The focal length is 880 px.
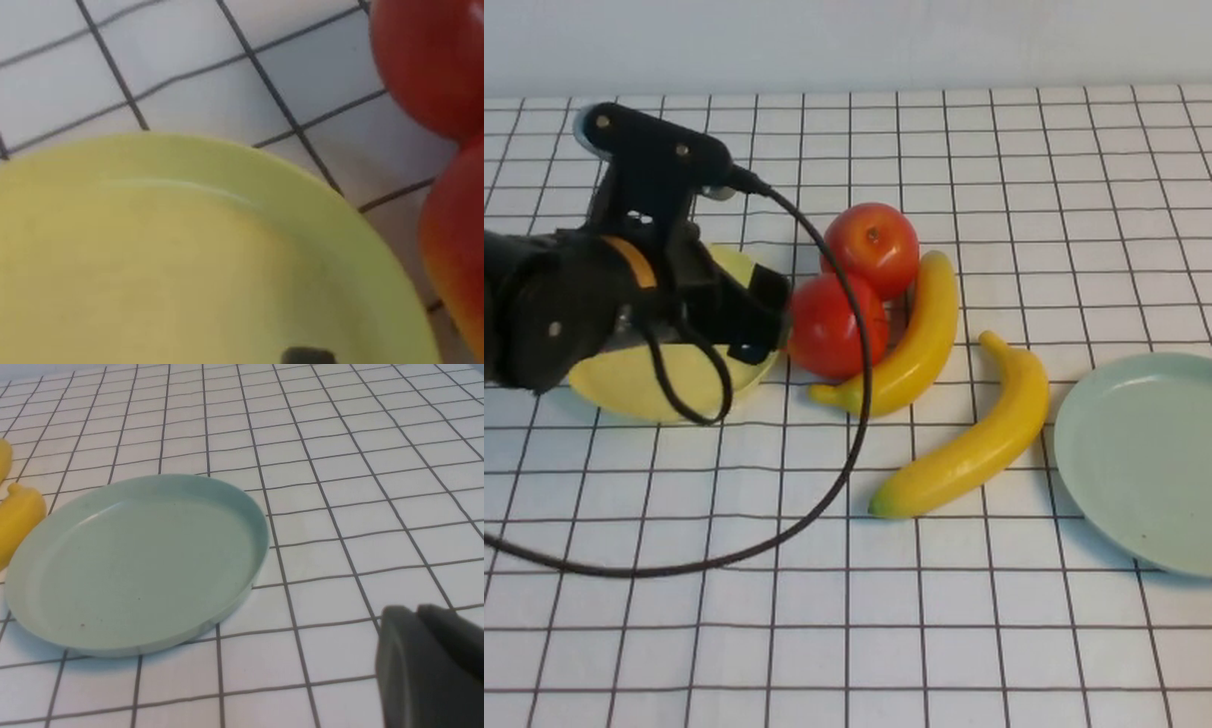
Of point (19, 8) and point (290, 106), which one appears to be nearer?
point (290, 106)

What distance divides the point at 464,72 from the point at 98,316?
5.34 inches

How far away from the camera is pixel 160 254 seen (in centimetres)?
29.3

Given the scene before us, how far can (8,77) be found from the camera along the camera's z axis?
344 mm

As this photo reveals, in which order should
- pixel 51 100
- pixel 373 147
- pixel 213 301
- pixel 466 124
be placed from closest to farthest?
pixel 466 124
pixel 213 301
pixel 373 147
pixel 51 100

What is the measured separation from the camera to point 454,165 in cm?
23.5

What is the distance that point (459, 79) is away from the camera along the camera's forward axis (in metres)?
0.246

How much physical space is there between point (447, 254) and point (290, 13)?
5.92 inches

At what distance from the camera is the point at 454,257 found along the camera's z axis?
0.730ft

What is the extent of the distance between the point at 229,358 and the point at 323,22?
139mm

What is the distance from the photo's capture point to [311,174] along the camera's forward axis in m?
0.306

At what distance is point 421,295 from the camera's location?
0.278 m

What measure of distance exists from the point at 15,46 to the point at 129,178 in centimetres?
8.5

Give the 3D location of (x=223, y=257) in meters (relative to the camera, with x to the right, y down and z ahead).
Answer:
(-0.006, 0.025, 0.289)

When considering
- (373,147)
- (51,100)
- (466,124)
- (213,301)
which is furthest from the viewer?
(51,100)

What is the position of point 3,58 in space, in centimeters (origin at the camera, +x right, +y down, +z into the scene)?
(-9.2, -4.8, 34.9)

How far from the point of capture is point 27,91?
0.339m

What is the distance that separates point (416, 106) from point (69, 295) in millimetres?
126

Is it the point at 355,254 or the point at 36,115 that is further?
the point at 36,115

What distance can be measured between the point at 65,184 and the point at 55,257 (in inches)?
1.00

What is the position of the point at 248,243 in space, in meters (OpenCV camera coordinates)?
(0.002, 0.020, 0.290)

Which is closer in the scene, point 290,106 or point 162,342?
point 162,342

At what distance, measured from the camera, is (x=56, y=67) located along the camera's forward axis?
1.128ft
